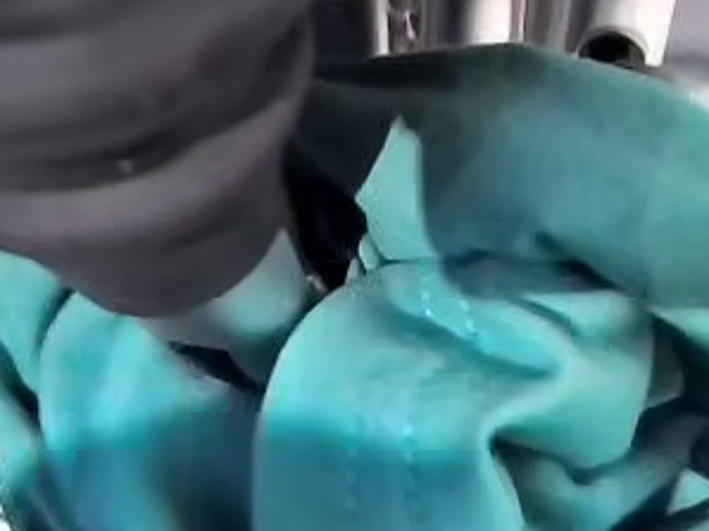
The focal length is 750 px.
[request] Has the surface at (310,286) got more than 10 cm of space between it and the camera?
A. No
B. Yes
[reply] A
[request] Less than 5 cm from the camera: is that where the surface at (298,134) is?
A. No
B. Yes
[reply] A
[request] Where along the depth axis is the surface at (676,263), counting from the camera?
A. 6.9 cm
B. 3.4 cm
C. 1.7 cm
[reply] A
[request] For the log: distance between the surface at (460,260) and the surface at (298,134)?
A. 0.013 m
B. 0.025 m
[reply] B
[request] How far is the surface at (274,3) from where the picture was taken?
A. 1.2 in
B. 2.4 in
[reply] B
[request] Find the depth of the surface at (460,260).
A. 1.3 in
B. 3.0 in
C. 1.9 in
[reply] B
